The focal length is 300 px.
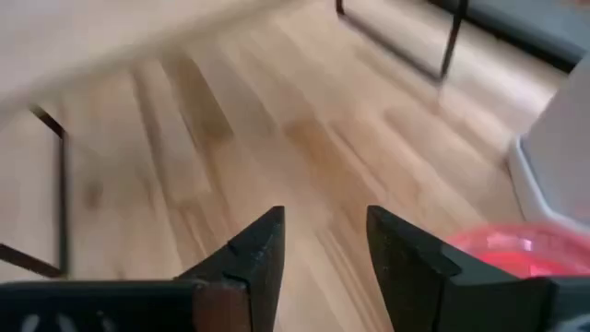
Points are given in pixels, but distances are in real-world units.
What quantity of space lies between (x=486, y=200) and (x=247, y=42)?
34.9 cm

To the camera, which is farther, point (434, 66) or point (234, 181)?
point (434, 66)

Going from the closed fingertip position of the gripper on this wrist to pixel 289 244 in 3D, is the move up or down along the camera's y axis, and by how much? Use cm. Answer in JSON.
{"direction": "down", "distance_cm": 4.2}

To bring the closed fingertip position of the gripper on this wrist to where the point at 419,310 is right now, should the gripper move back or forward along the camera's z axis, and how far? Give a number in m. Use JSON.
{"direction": "back", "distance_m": 0.040}

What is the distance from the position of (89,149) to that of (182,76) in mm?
142

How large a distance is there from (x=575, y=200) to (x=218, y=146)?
0.931 ft

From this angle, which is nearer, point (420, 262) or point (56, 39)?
point (420, 262)

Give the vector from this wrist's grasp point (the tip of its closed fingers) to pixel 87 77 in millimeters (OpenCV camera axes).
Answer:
(-129, -68, 54)

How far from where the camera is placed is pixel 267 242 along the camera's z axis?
0.243 ft

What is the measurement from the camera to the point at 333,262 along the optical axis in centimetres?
21.8

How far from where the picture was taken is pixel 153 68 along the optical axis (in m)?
0.412

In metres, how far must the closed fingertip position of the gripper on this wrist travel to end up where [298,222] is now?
0.135

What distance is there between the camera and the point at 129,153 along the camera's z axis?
0.309 metres

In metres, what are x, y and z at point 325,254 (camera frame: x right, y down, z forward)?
(0.019, 0.065, 0.223)

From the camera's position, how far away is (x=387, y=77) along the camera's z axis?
33.4 centimetres

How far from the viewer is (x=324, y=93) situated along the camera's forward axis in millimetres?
331

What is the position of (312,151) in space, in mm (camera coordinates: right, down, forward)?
(12, -14, 283)

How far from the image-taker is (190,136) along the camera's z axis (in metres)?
0.314

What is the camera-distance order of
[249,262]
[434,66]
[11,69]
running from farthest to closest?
[434,66] → [11,69] → [249,262]

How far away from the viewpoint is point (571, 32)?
0.311 meters

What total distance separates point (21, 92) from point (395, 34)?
1.223 feet

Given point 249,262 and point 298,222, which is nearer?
point 249,262

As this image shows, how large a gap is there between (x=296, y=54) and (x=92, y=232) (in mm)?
295

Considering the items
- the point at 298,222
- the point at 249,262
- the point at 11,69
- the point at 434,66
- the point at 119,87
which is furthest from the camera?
the point at 119,87

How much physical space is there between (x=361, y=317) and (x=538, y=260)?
0.126m

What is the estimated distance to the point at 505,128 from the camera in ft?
0.889

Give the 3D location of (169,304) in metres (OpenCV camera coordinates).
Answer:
(-0.016, 0.016, 0.035)
